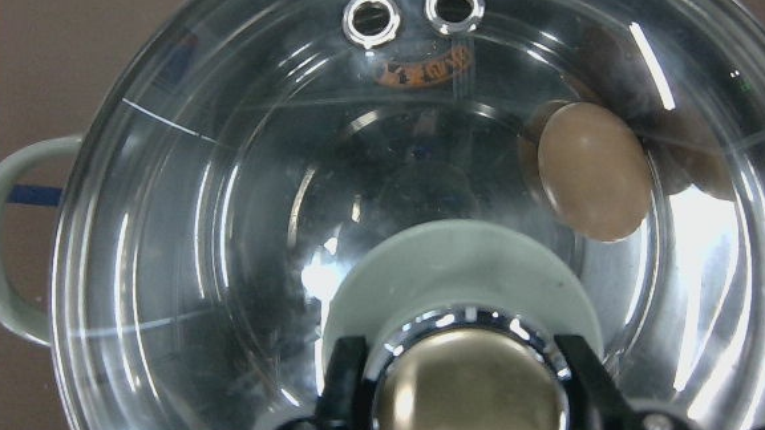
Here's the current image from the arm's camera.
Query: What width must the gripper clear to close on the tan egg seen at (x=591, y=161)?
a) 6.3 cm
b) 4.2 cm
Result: b
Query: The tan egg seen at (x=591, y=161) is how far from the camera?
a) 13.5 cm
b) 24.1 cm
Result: b
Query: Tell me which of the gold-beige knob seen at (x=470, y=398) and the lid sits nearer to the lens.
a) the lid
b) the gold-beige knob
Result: b
